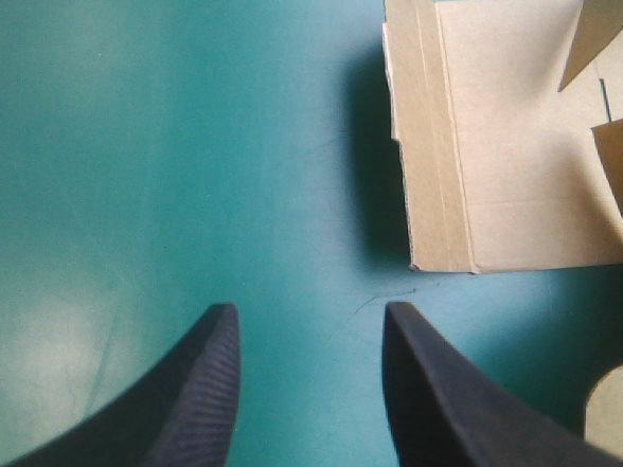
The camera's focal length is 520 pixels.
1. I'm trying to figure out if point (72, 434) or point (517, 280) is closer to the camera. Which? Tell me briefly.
Point (72, 434) is closer to the camera.
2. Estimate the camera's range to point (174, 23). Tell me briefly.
32.4 centimeters.
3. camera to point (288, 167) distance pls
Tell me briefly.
Point (288, 167) sits about 31.6 centimeters away.
